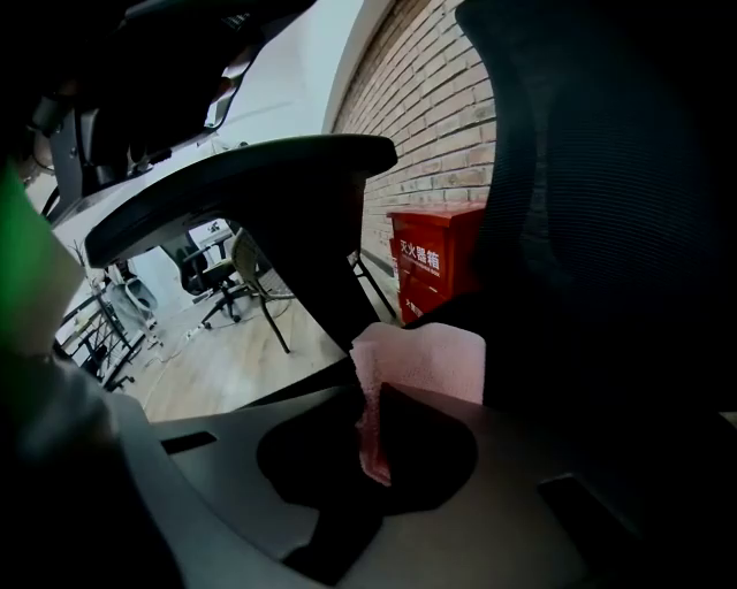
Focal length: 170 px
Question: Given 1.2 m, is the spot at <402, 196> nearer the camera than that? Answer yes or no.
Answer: yes

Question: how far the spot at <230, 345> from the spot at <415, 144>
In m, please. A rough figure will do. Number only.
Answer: 1.64

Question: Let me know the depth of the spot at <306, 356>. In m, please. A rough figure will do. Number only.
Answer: 0.83

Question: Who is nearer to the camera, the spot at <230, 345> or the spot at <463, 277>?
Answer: spot at <463, 277>

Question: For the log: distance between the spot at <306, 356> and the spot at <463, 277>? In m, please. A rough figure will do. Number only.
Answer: 0.79

